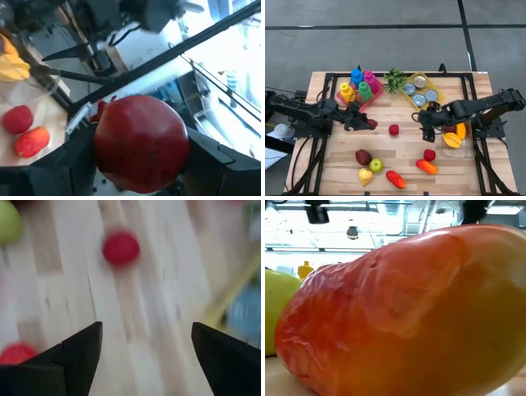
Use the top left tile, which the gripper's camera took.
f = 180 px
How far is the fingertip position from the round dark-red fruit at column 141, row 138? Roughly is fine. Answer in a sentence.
From the end effector fingertips to the round dark-red fruit at column 141, row 138 it is 1 in.
